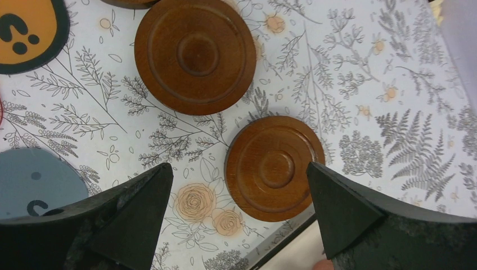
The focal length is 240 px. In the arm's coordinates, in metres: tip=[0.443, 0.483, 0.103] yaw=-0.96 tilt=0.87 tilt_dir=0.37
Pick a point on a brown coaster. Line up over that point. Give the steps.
Brown coaster: pixel (274, 168)
Where the gripper would land: (214, 152)
Gap right in the image ≈ 0.062 m
Gap up in the image ≈ -0.018 m
Image right, in the arm's axes = (cos(yaw), sin(yaw)) = (cos(-0.96), sin(-0.96)) = (0.574, -0.819)
Image up, in the arm's axes = (-sin(yaw), cos(yaw)) = (0.819, 0.574)
Move = gap right × image right + gap up × image up = 0.062 × (0.574, -0.819) + (-0.018) × (0.819, 0.574) = (0.021, -0.061) m
New position = tip + move = (0.443, 0.483) + (0.021, -0.061) = (0.464, 0.422) m
Length of the move = √(0.021² + (-0.061)²) = 0.065 m
Already lined up (within 0.02 m)? 0.065 ≥ 0.02, so no
